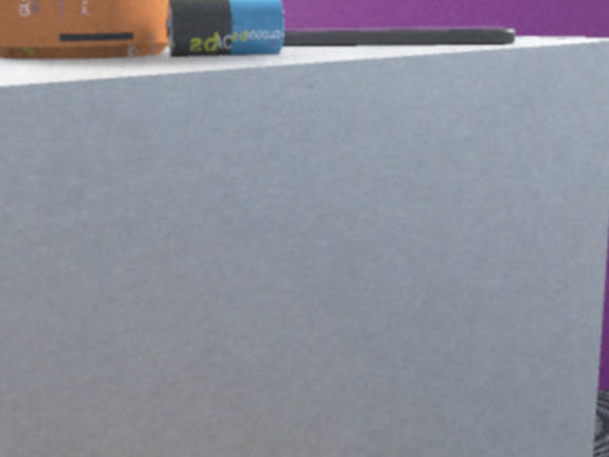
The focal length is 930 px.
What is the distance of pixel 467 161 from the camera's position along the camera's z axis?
451 millimetres

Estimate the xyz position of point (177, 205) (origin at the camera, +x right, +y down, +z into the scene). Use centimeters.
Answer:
(-4.5, -0.8, 32.9)

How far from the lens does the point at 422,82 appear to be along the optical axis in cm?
41.6

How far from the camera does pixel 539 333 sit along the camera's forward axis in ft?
1.724

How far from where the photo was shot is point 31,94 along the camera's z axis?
0.281m

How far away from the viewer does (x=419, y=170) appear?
425mm

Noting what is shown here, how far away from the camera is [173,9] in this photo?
0.402 meters

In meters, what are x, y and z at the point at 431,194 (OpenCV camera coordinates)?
(0.058, -0.016, 0.434)

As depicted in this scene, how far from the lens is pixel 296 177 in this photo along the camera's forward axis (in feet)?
1.213

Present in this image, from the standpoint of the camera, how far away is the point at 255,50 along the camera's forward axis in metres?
0.417

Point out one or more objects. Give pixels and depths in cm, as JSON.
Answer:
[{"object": "battery", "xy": [224, 27], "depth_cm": 40.6}, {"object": "phone", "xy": [398, 35], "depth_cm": 49.2}]
